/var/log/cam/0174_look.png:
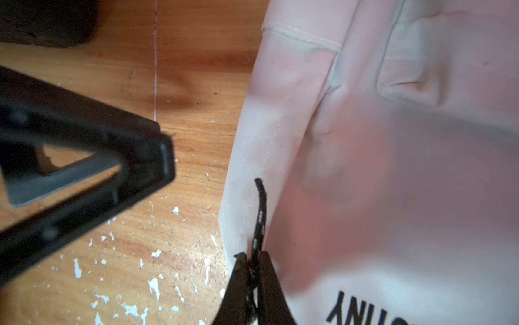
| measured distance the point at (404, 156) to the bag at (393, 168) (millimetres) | 9 |
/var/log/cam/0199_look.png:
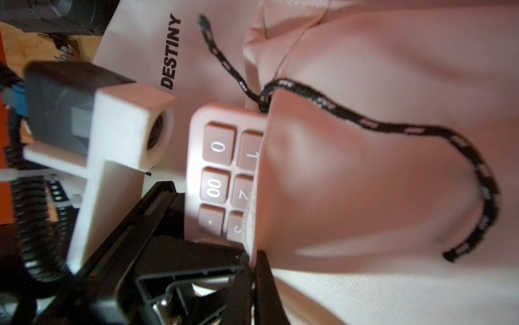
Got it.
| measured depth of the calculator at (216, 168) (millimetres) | 94 |
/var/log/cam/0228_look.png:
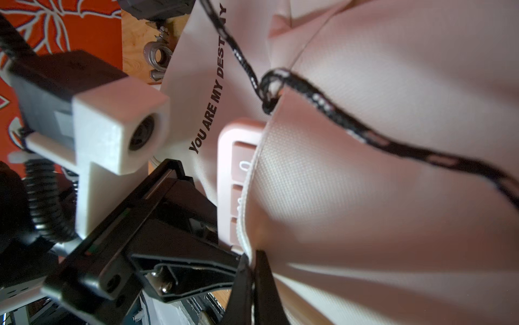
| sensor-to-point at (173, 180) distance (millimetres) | 139 |
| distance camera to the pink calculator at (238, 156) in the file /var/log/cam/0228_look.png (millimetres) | 81 |
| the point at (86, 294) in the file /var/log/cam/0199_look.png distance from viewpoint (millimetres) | 79 |
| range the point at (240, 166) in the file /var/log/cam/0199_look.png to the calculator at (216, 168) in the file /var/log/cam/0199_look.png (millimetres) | 13 |
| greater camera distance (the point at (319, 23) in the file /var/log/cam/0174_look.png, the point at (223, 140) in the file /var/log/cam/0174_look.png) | point at (223, 140) in the file /var/log/cam/0174_look.png |
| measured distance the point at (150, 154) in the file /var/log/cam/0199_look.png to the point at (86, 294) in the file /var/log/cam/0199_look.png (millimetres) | 62 |
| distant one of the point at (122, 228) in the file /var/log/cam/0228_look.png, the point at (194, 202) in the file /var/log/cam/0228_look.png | point at (194, 202) in the file /var/log/cam/0228_look.png |
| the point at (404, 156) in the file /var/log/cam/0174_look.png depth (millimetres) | 111 |
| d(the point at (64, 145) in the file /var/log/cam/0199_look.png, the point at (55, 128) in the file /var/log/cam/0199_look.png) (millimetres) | 7 |
